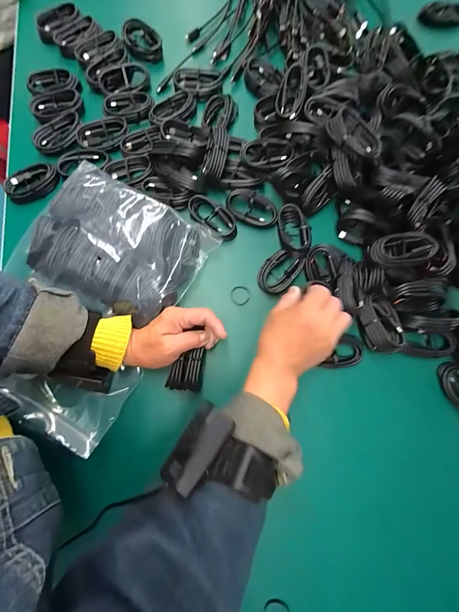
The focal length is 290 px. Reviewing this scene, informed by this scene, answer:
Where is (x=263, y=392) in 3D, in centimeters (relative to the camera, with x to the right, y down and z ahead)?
(3.4, 8.6, 28.7)

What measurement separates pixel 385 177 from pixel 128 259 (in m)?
0.336

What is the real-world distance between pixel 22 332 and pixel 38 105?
37.1 centimetres

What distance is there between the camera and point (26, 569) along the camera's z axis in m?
0.157

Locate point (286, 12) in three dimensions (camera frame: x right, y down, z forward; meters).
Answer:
(0.091, -0.469, 0.461)

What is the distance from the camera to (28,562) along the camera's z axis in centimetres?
16.1

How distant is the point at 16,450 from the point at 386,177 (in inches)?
18.25

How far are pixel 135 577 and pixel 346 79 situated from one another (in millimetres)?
571

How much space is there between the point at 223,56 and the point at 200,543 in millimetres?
633

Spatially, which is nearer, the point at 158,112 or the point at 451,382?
the point at 451,382

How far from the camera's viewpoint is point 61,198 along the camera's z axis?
14.49 inches

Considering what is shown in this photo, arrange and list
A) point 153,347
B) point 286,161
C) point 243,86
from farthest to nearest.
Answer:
point 243,86, point 286,161, point 153,347

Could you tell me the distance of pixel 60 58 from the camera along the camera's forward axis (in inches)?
18.64

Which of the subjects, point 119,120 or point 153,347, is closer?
point 153,347

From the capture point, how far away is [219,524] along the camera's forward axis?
0.719 feet

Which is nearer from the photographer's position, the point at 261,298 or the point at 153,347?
the point at 153,347

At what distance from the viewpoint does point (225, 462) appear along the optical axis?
9.67 inches

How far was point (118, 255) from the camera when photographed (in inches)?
14.16

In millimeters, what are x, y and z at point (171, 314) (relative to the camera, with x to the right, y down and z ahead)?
(-64, 10, 320)

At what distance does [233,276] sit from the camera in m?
0.424

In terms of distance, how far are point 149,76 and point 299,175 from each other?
28.5 cm

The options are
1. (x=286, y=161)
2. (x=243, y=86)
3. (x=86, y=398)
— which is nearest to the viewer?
(x=86, y=398)

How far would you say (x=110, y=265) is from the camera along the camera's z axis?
356 millimetres
